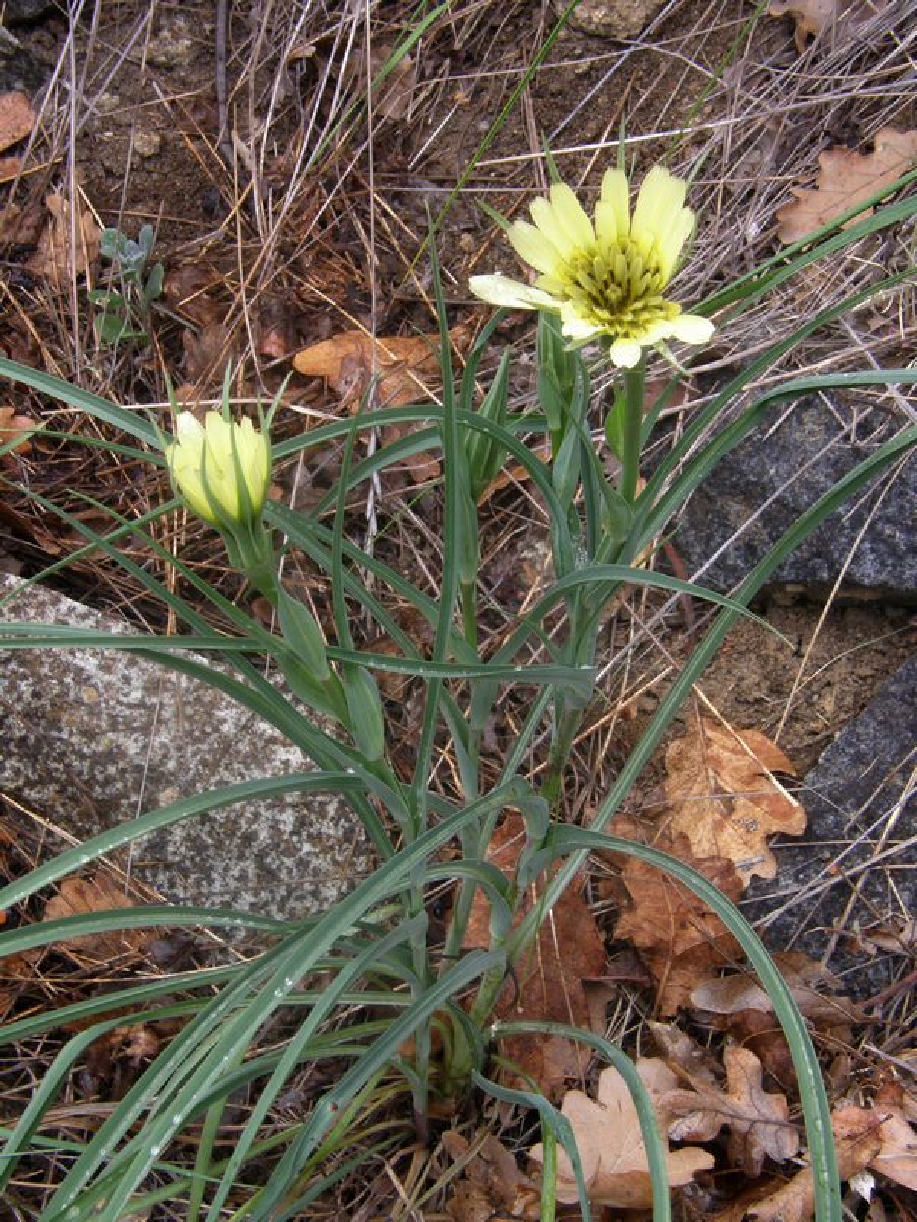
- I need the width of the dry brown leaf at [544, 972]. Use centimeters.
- approximately 4.1 cm
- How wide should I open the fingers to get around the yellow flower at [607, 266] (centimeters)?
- approximately 4.8 cm
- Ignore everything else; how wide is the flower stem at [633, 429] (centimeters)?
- approximately 0.4 cm
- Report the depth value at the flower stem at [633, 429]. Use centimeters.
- approximately 36.9 cm
